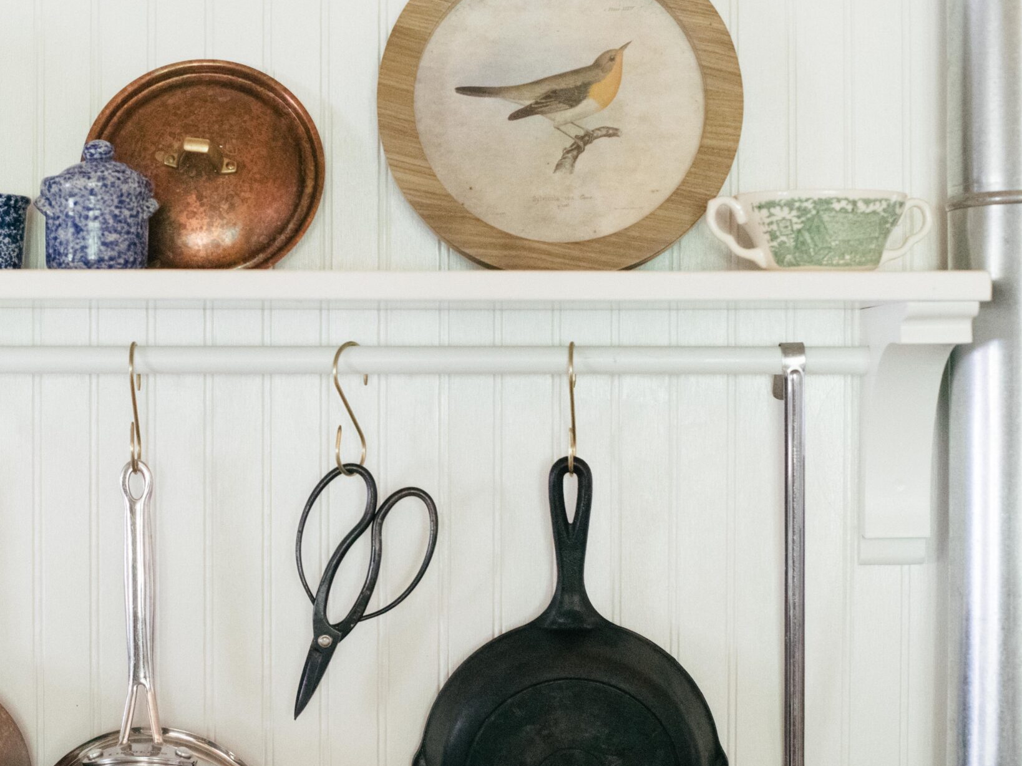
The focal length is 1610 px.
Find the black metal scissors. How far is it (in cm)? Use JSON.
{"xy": [375, 559], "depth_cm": 115.4}
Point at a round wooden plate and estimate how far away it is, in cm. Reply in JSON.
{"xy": [515, 60], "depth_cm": 120.0}
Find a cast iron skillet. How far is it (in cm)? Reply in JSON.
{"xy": [571, 748], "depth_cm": 118.1}
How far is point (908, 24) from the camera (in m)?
1.22
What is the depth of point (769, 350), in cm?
119.3
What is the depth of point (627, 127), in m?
1.20
